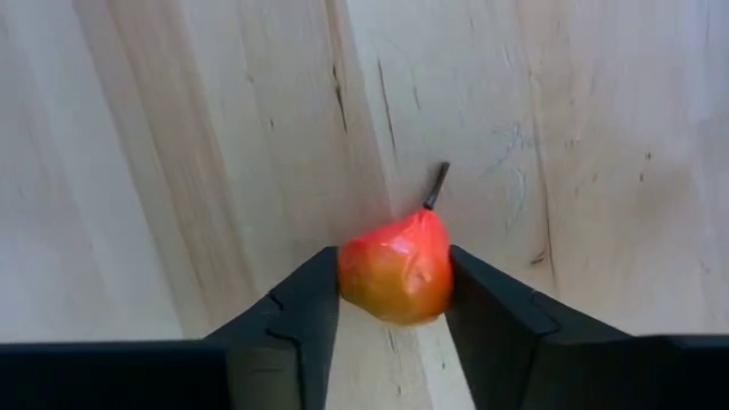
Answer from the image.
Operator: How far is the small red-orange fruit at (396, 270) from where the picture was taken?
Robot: Roughly 3.4 in
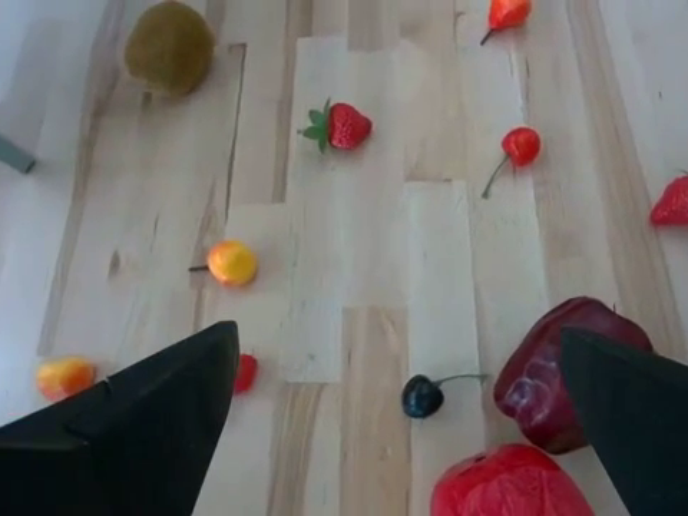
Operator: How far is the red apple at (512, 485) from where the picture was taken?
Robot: Roughly 8.2 in
